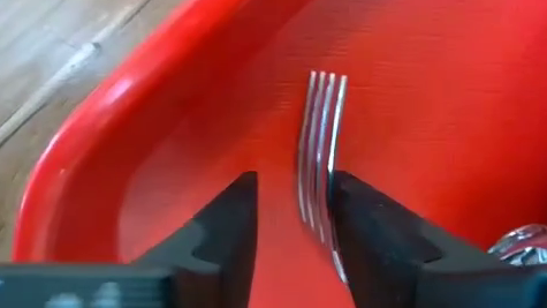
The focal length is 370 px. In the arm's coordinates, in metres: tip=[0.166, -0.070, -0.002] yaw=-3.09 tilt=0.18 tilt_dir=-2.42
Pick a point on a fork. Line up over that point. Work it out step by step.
Fork: at (325, 103)
Going straight down, the gripper lands at: (295, 181)
Error right in the picture ≈ 0.008 m
Error up in the picture ≈ 0.025 m
Picture right, in the arm's axes = (cos(yaw), sin(yaw)) = (cos(-3.09), sin(-3.09)) = (-0.999, -0.052)
Picture up, in the arm's axes = (-sin(yaw), cos(yaw)) = (0.052, -0.999)
Move = error right * picture right + error up * picture up = 0.008 * (-0.999, -0.052) + 0.025 * (0.052, -0.999) = (-0.007, -0.025) m
Target = tip + move = (0.166, -0.070) + (-0.007, -0.025) = (0.159, -0.095) m
Distance to move = sqrt((-0.007)^2 + (-0.025)^2) = 0.026 m
Lined up before moving (within 0.02 m)? 0.026 >= 0.02, so no
